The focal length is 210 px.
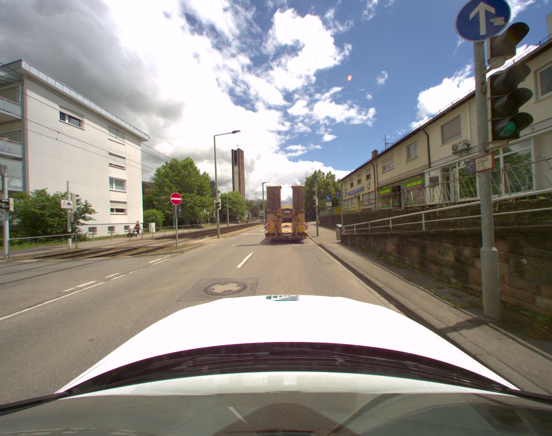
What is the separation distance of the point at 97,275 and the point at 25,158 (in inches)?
763

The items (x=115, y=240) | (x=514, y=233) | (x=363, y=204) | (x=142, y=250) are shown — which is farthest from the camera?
(x=363, y=204)

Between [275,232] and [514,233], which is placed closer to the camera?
[514,233]

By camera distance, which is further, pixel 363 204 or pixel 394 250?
pixel 363 204

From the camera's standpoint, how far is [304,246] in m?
11.6

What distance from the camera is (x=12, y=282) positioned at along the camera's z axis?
5358 millimetres

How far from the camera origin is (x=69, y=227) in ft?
52.2

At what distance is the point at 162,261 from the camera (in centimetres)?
787

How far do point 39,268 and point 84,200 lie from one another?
41.0 feet

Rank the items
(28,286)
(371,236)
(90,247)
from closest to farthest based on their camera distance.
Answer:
(28,286)
(371,236)
(90,247)

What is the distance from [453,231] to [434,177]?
14.2 m

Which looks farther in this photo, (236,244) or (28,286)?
(236,244)

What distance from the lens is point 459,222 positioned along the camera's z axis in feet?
21.7

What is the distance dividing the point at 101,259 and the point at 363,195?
27858 millimetres

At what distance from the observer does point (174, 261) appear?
300 inches

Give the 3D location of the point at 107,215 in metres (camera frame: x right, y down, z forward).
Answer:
(-18.50, -0.18, 22.21)

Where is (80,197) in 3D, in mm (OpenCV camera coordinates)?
(-19133, -1816, 19841)

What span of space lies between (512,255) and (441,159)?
577 inches

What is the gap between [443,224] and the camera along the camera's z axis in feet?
23.7

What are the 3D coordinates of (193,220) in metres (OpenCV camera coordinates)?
(-18.64, 0.88, 44.34)

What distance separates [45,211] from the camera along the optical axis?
1452 cm

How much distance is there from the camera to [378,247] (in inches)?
274

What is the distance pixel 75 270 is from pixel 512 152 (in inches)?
718
